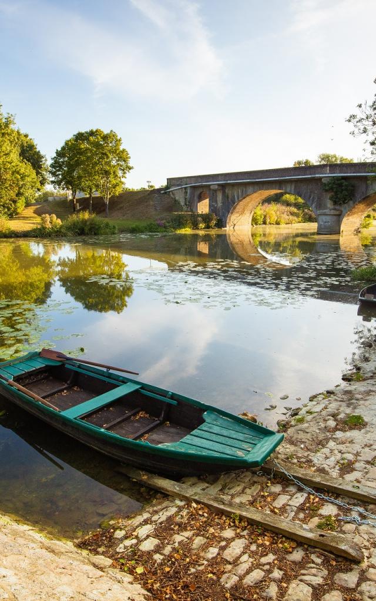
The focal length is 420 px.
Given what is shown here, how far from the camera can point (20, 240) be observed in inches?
1125

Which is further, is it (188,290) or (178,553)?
(188,290)

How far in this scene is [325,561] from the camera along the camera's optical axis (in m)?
3.07

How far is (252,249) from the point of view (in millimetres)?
24188

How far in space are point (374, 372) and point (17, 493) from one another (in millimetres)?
5377

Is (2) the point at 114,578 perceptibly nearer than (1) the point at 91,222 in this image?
Yes

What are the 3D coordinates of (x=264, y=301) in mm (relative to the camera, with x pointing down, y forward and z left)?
(24, 11516, -2117)

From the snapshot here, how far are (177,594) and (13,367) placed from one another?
4.32 m

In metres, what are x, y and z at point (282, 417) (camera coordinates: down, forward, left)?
(1.54, 5.52, -1.25)

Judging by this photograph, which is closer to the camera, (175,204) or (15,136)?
(15,136)

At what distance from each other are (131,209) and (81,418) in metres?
40.3

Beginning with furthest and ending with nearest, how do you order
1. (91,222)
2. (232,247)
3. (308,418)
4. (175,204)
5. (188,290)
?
(175,204) > (91,222) > (232,247) > (188,290) > (308,418)

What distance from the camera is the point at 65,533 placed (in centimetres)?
372

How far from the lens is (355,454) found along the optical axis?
14.5 feet

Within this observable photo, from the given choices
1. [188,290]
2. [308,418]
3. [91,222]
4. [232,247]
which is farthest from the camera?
[91,222]

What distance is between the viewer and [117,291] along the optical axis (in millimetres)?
13031

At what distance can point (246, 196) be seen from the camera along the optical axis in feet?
118

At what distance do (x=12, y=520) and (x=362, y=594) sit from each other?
2994 mm

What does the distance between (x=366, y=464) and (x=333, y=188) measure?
2737 centimetres

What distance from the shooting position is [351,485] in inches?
150

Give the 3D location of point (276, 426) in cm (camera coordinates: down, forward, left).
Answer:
(159, 527, -112)

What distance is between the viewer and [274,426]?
5.26m

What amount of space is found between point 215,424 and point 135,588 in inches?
72.7
